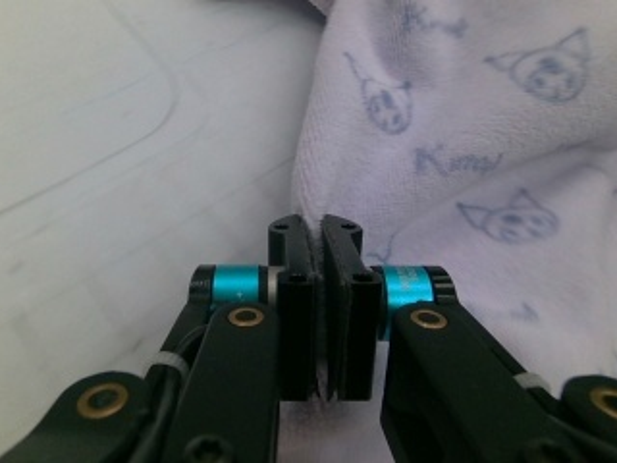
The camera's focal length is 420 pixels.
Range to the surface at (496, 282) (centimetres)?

Approximately 11.9 centimetres.

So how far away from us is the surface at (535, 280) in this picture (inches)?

Estimated at 4.8 inches.

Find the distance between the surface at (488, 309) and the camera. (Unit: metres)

About 0.110 metres.

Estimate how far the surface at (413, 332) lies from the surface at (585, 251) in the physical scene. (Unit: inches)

I get 3.6 inches.

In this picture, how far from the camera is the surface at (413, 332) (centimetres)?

Depth: 6.9 centimetres.

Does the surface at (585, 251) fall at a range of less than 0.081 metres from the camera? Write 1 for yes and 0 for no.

0

